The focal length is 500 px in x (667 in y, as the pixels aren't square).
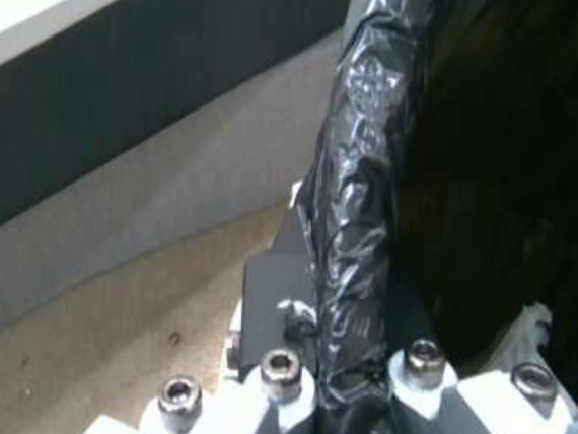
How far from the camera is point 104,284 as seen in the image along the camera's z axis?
660mm

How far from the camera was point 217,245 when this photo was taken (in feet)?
2.197

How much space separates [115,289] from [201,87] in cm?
25.0

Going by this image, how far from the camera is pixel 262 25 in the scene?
55.1 centimetres

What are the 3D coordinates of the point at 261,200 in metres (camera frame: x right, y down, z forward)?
(-0.040, -0.016, 0.693)

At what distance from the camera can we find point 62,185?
49.1 cm

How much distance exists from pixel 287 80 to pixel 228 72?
86 mm

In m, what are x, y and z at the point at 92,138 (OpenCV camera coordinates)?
(-0.196, -0.059, 0.488)

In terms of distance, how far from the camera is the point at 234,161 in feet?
2.121

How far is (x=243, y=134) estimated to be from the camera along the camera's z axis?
62.8cm

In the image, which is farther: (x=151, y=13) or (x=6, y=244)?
(x=6, y=244)

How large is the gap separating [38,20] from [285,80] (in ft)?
0.969

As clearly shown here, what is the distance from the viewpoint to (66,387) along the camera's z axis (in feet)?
1.847

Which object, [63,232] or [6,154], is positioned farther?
[63,232]

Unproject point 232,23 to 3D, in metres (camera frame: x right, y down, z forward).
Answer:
(-0.060, -0.151, 0.527)

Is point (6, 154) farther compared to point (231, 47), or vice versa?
point (231, 47)

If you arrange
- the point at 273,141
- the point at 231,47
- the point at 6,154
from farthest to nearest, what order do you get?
the point at 273,141 > the point at 231,47 > the point at 6,154

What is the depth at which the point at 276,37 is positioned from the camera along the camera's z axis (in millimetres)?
570

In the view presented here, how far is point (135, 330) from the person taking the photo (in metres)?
0.601

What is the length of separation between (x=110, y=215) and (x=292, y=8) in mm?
295

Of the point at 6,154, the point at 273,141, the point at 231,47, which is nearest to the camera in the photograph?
the point at 6,154

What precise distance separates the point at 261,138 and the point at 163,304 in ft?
0.656

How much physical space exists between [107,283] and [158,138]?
17.6 centimetres
